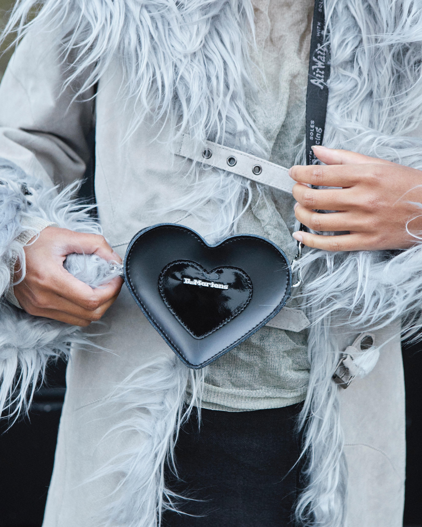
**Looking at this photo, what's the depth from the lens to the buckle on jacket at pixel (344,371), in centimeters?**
67.0

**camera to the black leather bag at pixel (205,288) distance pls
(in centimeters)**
61.2

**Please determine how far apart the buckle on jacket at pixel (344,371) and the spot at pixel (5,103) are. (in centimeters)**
52.0

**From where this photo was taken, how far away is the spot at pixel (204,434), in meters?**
0.671

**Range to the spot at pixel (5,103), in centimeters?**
68.2

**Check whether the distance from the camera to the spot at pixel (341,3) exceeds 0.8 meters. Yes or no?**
No.

